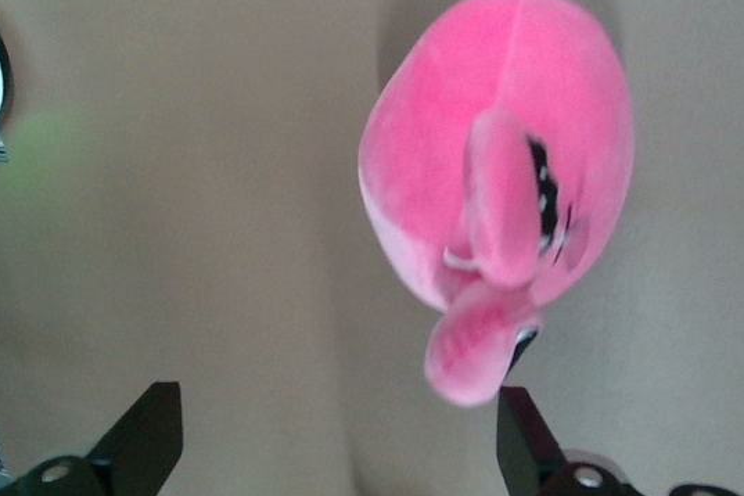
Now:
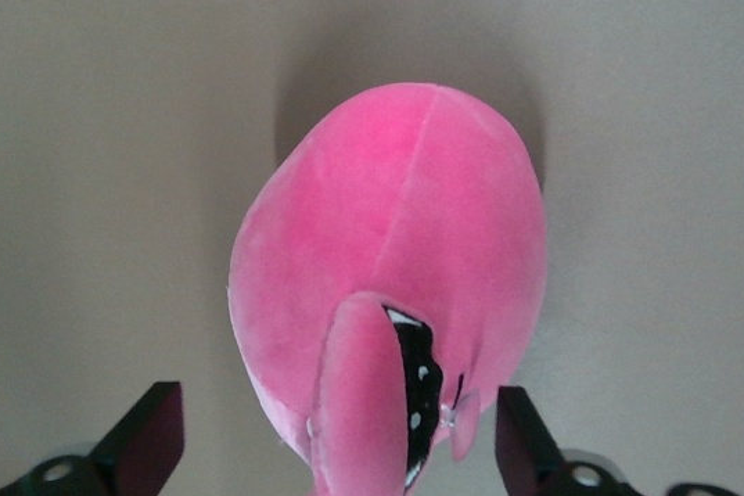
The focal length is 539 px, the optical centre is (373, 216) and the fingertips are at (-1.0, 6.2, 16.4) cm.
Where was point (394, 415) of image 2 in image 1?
[529, 185]
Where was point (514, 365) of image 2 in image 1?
[612, 213]
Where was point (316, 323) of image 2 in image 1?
[448, 165]
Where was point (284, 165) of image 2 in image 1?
[401, 66]
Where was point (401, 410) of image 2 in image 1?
[533, 186]
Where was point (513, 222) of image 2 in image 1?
[602, 81]
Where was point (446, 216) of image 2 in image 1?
[546, 74]
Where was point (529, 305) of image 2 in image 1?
[621, 158]
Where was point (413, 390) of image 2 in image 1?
[539, 181]
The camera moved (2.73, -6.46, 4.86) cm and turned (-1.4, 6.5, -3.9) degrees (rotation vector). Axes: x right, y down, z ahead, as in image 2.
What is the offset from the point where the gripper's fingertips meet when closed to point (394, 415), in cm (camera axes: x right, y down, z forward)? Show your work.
Match in image 1: (529, 185)
Lens distortion: small
With the camera's turn undone = (529, 185) rotated by (1.4, -6.5, 3.9) degrees = (467, 181)
Shift in y = 181 - 415 = -234 px
Pixels from centre = 181 - 216 = -35 px
Depth = (focal length * move down - pixels from centre * move ahead) / shift = (539 * (-6.46) - (-35) * 4.86) / (-234) = (-3481.94 - (-170.1)) / (-234) = -3311.84 / (-234) = 14.2 cm
Right of the camera = (x - centre x) * depth / focal length = (394 - 373) * 14.2 / 539 = 0.6 cm
Down from the camera = (y - centre y) * depth / focal length = (415 - 216) * 14.2 / 539 = 5.2 cm
From the fingertips = (right, down, depth) - fingertips = (0.6, 5.2, 14.2) - (-1.0, 6.2, 16.4) = (1.6, -1.0, -2.2) cm
Between the fingers? maybe
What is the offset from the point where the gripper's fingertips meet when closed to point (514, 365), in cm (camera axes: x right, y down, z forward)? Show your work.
Match in image 1: (612, 213)
Lens distortion: small
With the camera's turn undone = (612, 213) rotated by (1.4, -6.5, 3.9) degrees = (542, 214)
Shift in y = 214 - 365 = -151 px
Pixels from centre = 214 - 216 = -2 px
Depth = (focal length * move down - pixels from centre * move ahead) / shift = (539 * (-6.46) - (-2) * 4.86) / (-151) = (-3481.94 - (-9.72)) / (-151) = -3472.22 / (-151) = 23.0 cm
Right of the camera = (x - centre x) * depth / focal length = (514 - 373) * 23.0 / 539 = 6.0 cm
Down from the camera = (y - centre y) * depth / focal length = (365 - 216) * 23.0 / 539 = 6.4 cm
From the fingertips = (right, down, depth) - fingertips = (6.0, 6.4, 23.0) - (-1.0, 6.2, 16.4) = (7.0, 0.2, 6.6) cm
Between the fingers? no
